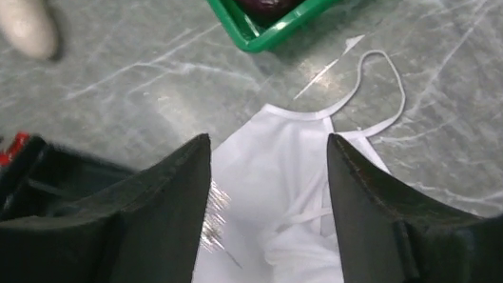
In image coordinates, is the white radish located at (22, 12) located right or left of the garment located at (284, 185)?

left

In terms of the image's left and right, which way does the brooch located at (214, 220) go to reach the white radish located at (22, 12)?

left

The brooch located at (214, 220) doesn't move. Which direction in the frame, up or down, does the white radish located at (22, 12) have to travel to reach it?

down

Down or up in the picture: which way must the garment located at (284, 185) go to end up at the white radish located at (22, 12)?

up

